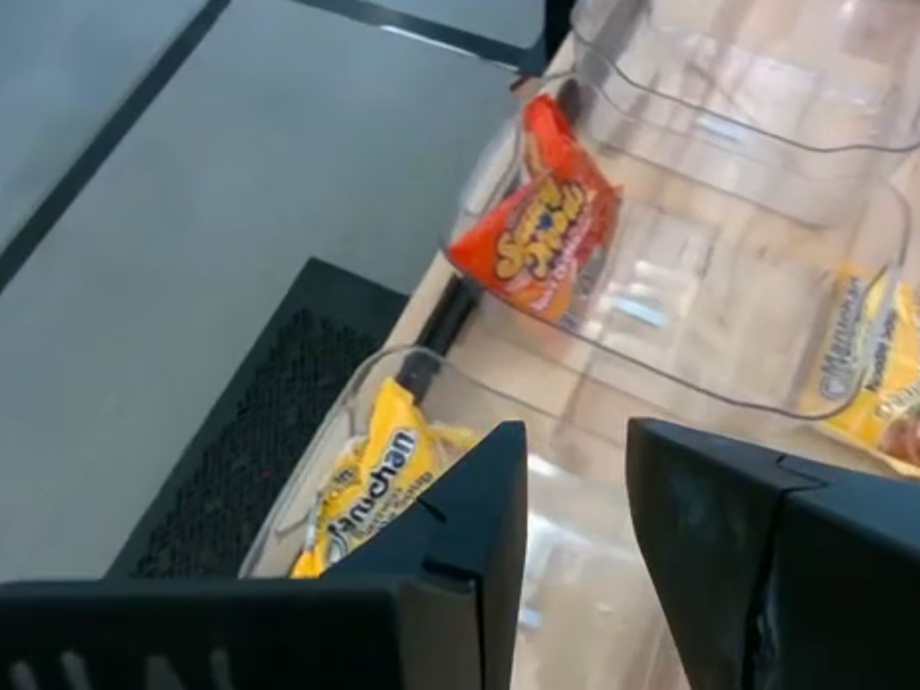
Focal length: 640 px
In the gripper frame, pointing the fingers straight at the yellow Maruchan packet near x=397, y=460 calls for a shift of 2.9 inches left and 4.9 inches down.
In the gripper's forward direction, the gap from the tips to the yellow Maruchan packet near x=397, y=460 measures 8.2 inches.
